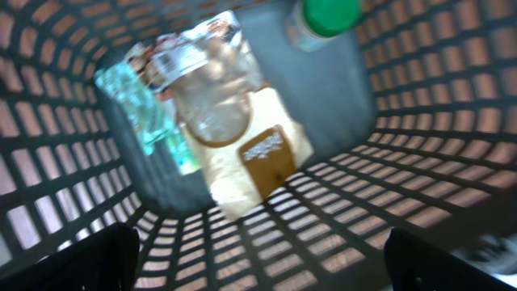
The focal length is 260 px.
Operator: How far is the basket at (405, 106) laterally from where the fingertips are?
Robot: Estimate: 19.0 centimeters to the right.
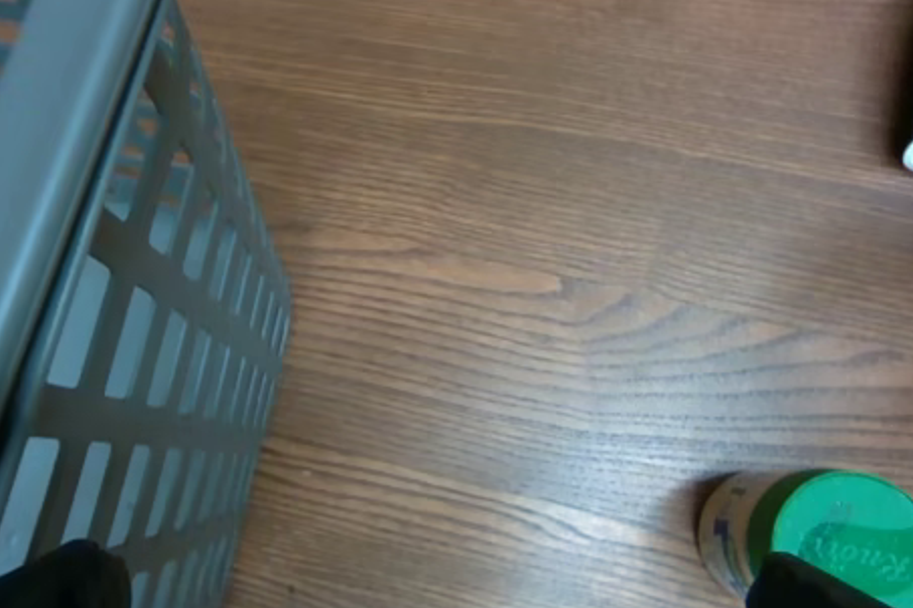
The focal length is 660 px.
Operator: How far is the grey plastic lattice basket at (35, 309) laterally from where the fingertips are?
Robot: Estimate: 5.0 centimeters to the left.
